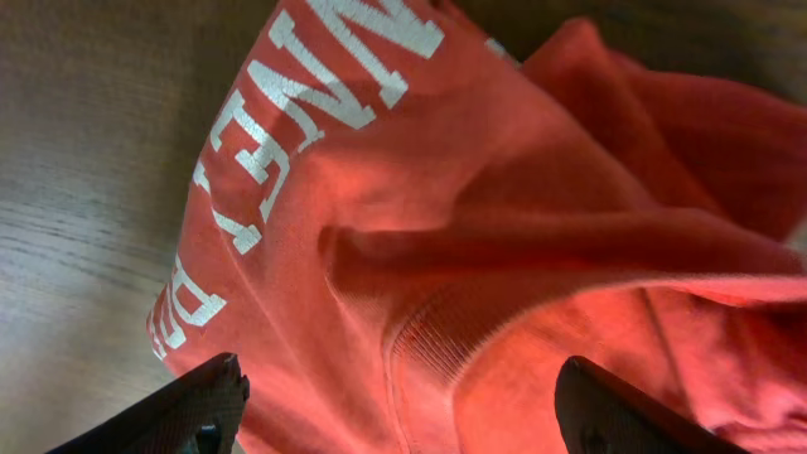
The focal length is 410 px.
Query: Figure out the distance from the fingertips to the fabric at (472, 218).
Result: 2in
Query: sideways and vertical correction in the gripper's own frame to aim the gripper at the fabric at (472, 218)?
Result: right 1in / up 1in
